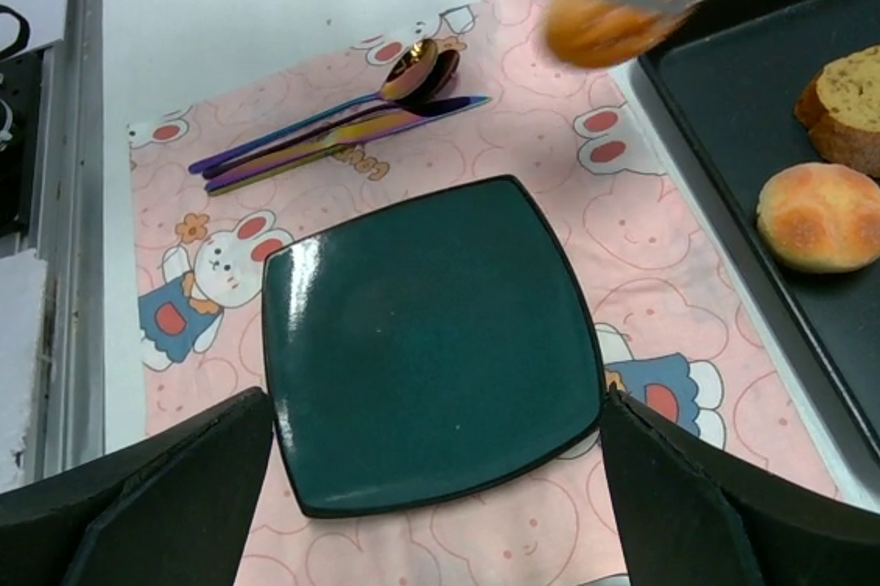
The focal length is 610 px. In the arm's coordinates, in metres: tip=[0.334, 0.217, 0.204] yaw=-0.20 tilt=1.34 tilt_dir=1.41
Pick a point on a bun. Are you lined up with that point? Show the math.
Bun: at (594, 27)
Going straight down, the gripper lands at: (509, 523)
Offset right in the image: about 0.057 m
Offset up in the image: about 0.196 m
Image right, in the arm's axes = (cos(yaw), sin(yaw)) = (cos(-0.20), sin(-0.20)) = (0.980, -0.199)
Image up, in the arm's axes = (-sin(yaw), cos(yaw)) = (0.199, 0.980)
Move = offset right * image right + offset up * image up = 0.057 * (0.980, -0.199) + 0.196 * (0.199, 0.980) = (0.095, 0.181) m
Goal = tip + move = (0.334, 0.217) + (0.095, 0.181) = (0.429, 0.398) m
Distance to move = sqrt(0.095^2 + 0.181^2) = 0.204 m
Lined up (within 0.02 m)? 0.204 >= 0.02, so no
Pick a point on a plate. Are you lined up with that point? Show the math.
Plate: at (430, 343)
Going straight down, the gripper lands at: (509, 523)
Offset right in the image: about -0.040 m
Offset up in the image: about 0.098 m
Image right, in the arm's axes = (cos(yaw), sin(yaw)) = (cos(-0.20), sin(-0.20)) = (0.980, -0.199)
Image up, in the arm's axes = (-sin(yaw), cos(yaw)) = (0.199, 0.980)
Move = offset right * image right + offset up * image up = -0.040 * (0.980, -0.199) + 0.098 * (0.199, 0.980) = (-0.020, 0.104) m
Goal = tip + move = (0.334, 0.217) + (-0.020, 0.104) = (0.314, 0.321) m
Distance to move = sqrt((-0.020)^2 + 0.104^2) = 0.106 m
Lined up (within 0.02 m)? 0.106 >= 0.02, so no
